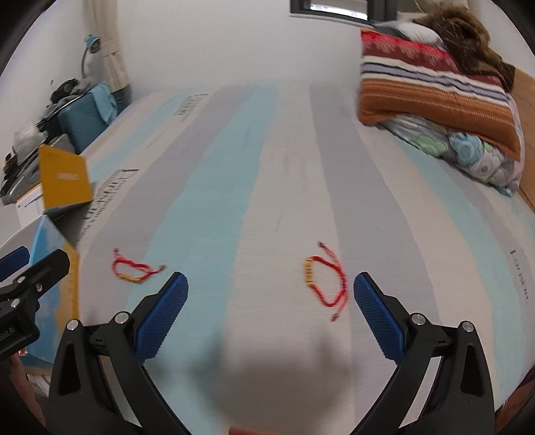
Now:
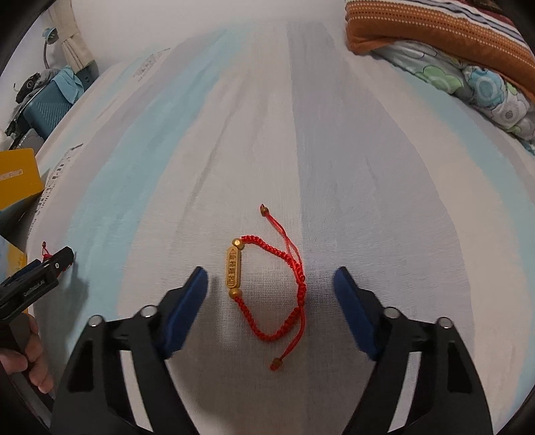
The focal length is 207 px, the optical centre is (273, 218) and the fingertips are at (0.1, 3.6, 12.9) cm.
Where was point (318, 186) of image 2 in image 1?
[346, 231]
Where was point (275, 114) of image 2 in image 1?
[313, 180]
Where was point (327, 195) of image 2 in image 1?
[352, 237]
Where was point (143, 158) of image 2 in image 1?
[221, 200]
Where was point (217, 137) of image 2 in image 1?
[278, 194]
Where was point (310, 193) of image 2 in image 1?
[342, 235]
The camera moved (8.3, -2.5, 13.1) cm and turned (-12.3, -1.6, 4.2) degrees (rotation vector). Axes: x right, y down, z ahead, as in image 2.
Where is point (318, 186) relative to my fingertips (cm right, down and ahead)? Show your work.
Match in image 1: (346, 231)
Lens distortion: too large to triangulate
Depth by eye ≈ 17.6 cm
Right of the camera = (x - centre x) × depth / focal length = (318 - 273) × 17.6 / 207 = 3.8 cm
Down from the camera = (y - centre y) × depth / focal length = (186 - 218) × 17.6 / 207 = -2.7 cm
From the fingertips = (right, down, depth) - fingertips = (3.8, -2.7, 17.6) - (0.1, 3.6, 12.9) = (3.7, -6.3, 4.7) cm
Between the fingers? no
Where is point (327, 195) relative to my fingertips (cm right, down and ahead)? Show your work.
Match in image 1: (352, 237)
Lens distortion: too large to triangulate
Depth by eye ≈ 17.0 cm
Right of the camera ≈ 4.6 cm
Down from the camera ≈ -1.9 cm
From the fingertips = (right, down, depth) - fingertips = (4.6, -1.9, 17.0) - (0.1, 3.6, 12.9) = (4.5, -5.5, 4.1) cm
Between the fingers? no
